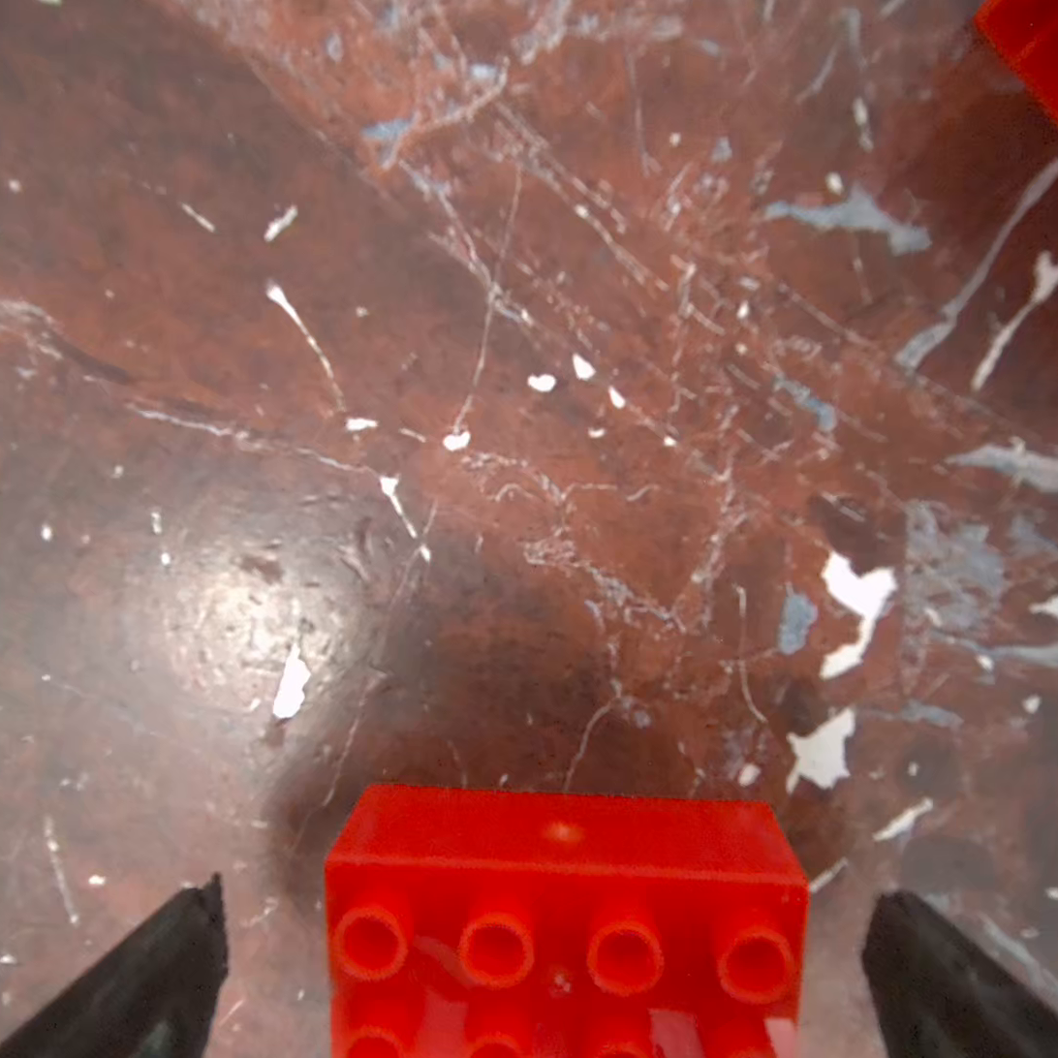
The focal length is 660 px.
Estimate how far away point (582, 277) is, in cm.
9.2
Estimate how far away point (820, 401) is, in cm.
9.3
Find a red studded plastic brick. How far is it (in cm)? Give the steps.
Pixel: (571, 944)
Endpoints: (329, 939), (801, 962)
Apparent span = sqrt((801 - 329)^2 + (962 - 939)^2) = 473 px
Actual span: about 5.9 cm
Distance from the camera = focal length * actual span / apparent span = 660 * 5.9 / 473 = 8.2 cm
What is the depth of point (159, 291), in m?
0.096
